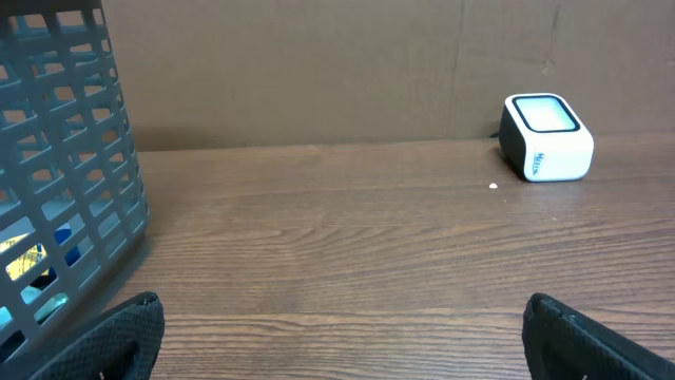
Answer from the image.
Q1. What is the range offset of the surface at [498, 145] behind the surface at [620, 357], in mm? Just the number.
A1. 521

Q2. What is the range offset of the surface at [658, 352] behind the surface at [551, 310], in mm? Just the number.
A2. 174

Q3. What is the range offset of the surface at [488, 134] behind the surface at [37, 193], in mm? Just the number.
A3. 383

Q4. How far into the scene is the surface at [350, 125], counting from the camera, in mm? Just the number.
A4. 618

